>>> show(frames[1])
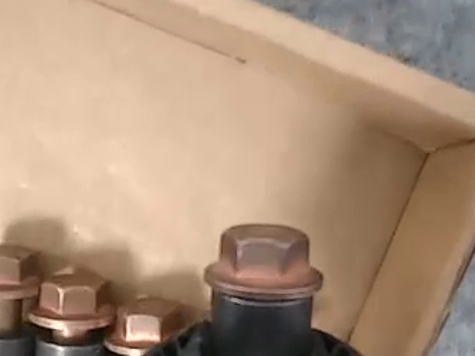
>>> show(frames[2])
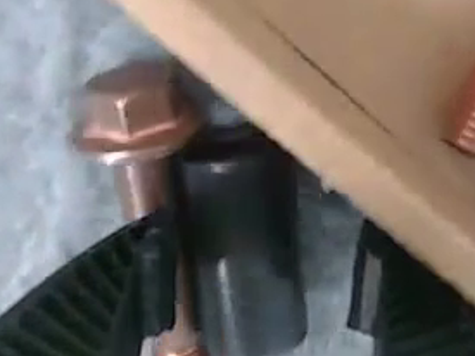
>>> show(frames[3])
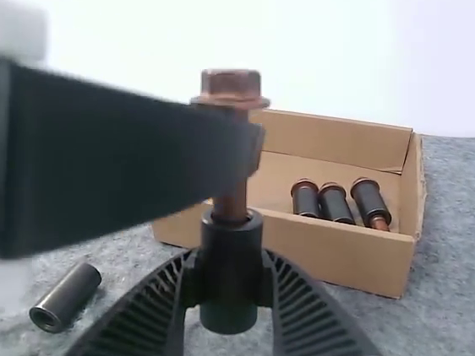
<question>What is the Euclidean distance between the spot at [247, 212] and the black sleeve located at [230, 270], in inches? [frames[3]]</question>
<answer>Close to 0.7 inches.</answer>
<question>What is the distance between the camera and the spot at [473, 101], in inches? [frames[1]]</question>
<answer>Its depth is about 5.0 inches.</answer>
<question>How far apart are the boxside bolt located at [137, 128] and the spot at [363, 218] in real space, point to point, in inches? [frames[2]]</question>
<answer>It's about 1.7 inches.</answer>
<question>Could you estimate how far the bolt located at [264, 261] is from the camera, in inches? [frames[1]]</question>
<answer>I'd estimate 4.6 inches.</answer>
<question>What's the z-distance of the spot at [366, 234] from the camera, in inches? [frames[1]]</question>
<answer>Approximately 6.5 inches.</answer>
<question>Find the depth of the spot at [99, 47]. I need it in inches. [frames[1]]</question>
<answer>Around 6.8 inches.</answer>
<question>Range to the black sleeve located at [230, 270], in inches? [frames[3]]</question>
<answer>Roughly 4.4 inches from the viewpoint.</answer>
